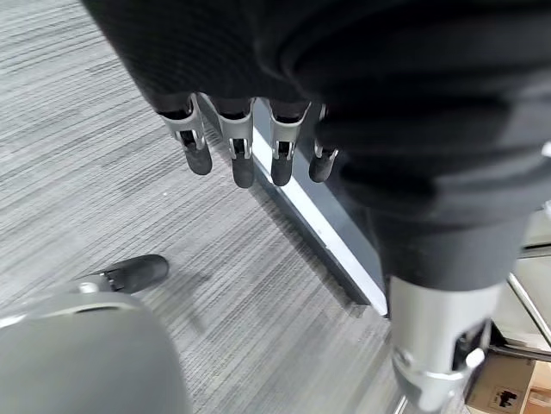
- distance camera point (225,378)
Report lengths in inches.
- About 22.2 inches from the camera.
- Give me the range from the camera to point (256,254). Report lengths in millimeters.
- It's 617 millimeters away.
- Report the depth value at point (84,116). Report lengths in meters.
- Maybe 0.536 meters.
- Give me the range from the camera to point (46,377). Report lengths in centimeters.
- 13.3 centimeters or so.
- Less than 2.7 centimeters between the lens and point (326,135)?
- nope
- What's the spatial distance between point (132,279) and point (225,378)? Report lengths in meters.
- Somewhere around 0.279 meters.
